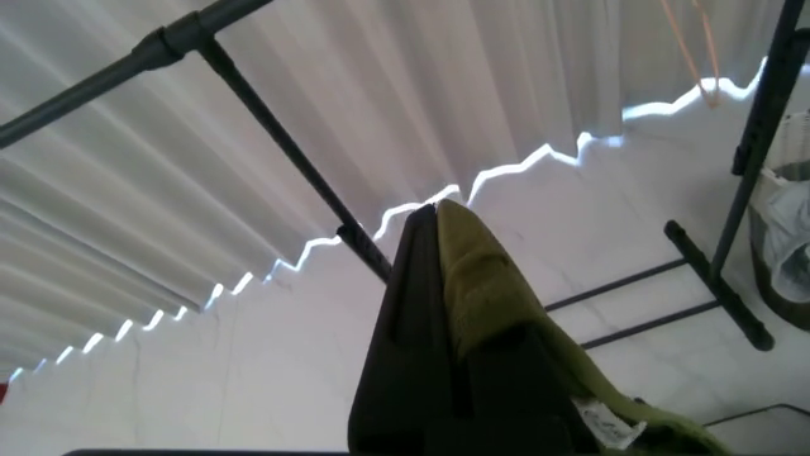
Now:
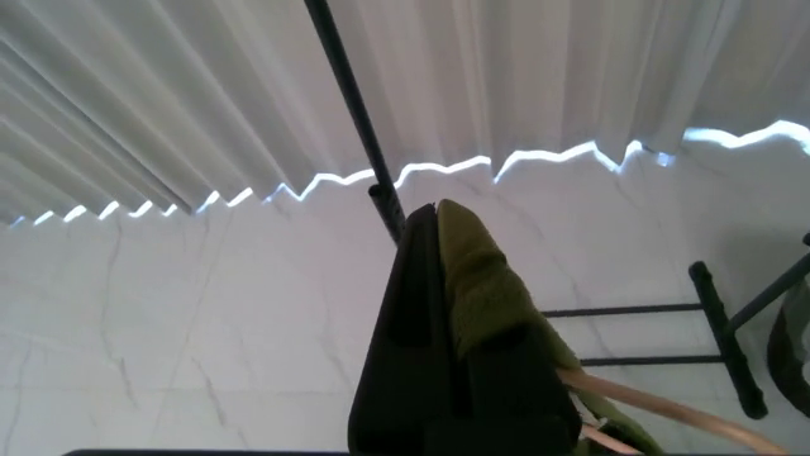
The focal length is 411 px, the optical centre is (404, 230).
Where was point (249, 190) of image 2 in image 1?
[249, 274]
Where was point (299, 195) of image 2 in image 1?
[295, 266]
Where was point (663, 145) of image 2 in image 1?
[608, 129]
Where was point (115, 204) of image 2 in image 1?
[129, 322]
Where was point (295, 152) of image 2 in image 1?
[282, 228]
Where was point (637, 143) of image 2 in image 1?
[586, 134]
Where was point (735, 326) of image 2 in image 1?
[718, 267]
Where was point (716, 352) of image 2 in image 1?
[712, 298]
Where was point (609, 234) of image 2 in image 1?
[583, 221]
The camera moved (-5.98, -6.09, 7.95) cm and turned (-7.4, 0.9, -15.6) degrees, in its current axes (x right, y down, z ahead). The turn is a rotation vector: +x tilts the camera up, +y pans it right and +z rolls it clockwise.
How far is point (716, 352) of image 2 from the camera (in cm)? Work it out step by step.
Match in image 1: (712, 298)
Lens distortion: small
Corrected for the turn = (712, 298) rotated by (7.4, -0.9, 15.6) degrees = (673, 321)
Shift in x = 673 - 716 = -43 px
Pixels from centre = 673 - 404 = 269 px
Depth = (focal length * move right - pixels from centre * move ahead) / shift = (411 * (-5.98) - 269 * 7.95) / (-43) = (-2457.78 - 2138.55) / (-43) = -4596.33 / (-43) = 106.9 cm
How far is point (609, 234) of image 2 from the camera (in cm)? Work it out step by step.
Match in image 1: (583, 221)
Lens distortion: small
Corrected for the turn = (583, 221) rotated by (7.4, -0.9, 15.6) degrees = (579, 216)
Shift in x = 579 - 609 = -30 px
Pixels from centre = 579 - 404 = 175 px
Depth = (focal length * move right - pixels from centre * move ahead) / shift = (411 * (-5.98) - 175 * 7.95) / (-30) = (-2457.78 - 1391.25) / (-30) = -3849.03 / (-30) = 128.3 cm
